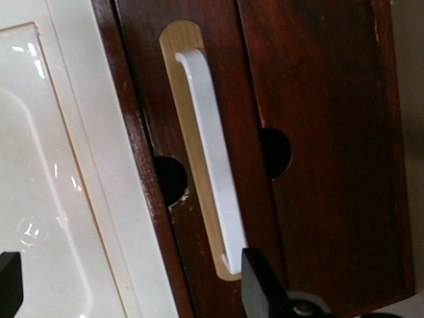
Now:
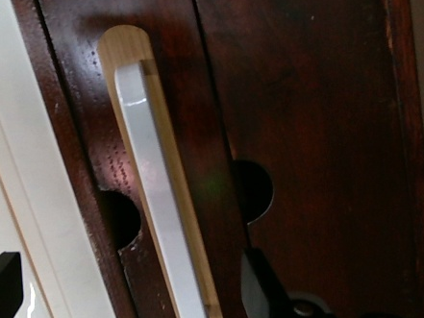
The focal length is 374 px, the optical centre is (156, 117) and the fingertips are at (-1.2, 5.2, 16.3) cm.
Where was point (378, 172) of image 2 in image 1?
[368, 137]
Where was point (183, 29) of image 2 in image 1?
[226, 24]
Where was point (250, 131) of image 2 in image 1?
[275, 105]
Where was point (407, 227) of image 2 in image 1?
[388, 180]
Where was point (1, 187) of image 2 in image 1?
[73, 156]
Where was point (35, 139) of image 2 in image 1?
[104, 114]
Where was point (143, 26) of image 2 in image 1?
[196, 21]
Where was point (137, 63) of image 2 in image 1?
[197, 49]
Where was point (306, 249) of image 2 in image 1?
[315, 199]
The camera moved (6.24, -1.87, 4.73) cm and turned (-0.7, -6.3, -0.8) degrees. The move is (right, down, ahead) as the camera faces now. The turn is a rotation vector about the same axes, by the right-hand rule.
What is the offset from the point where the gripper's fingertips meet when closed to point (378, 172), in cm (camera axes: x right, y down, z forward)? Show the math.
Match in image 1: (368, 137)
Lens distortion: small
Without the rotation = (368, 137) rotated by (0.7, 6.3, 0.8) degrees = (426, 137)
Parallax in x = 426 - 378 = 48 px
Pixels from centre = 426 - 156 = 270 px
Depth = (focal length * move right - pixels from centre * move ahead) / parallax = (374 * 6.24 - 270 * 4.73) / 48 = (2333.76 - 1277.1) / 48 = 1056.66 / 48 = 22.0 cm
Right of the camera = (x - centre x) * depth / focal length = (378 - 156) * 22.0 / 374 = 13.1 cm
Down from the camera = (y - centre y) * depth / focal length = (172 - 117) * 22.0 / 374 = 3.2 cm
Offset = (right, down, depth) - fingertips = (13.1, 3.2, 22.0) - (-1.2, 5.2, 16.3) = (14.3, -2.0, 5.7) cm
Would the fingertips close on that exact spot? no
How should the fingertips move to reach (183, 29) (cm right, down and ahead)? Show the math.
Match in image 1: (226, 24)
Lens distortion: small
Without the rotation = (226, 24) rotated by (0.7, 6.3, 0.8) degrees = (271, 18)
Parallax in x = 271 - 183 = 88 px
Pixels from centre = 271 - 156 = 115 px
Depth = (focal length * move right - pixels from centre * move ahead) / parallax = (374 * 6.24 - 115 * 4.73) / 88 = (2333.76 - 543.95) / 88 = 1789.81 / 88 = 20.3 cm
Right of the camera = (x - centre x) * depth / focal length = (183 - 156) * 20.3 / 374 = 1.5 cm
Down from the camera = (y - centre y) * depth / focal length = (29 - 117) * 20.3 / 374 = -4.8 cm
Offset = (right, down, depth) - fingertips = (1.5, -4.8, 20.3) - (-1.2, 5.2, 16.3) = (2.7, -10.0, 4.0) cm
Would the fingertips close on that exact spot? no
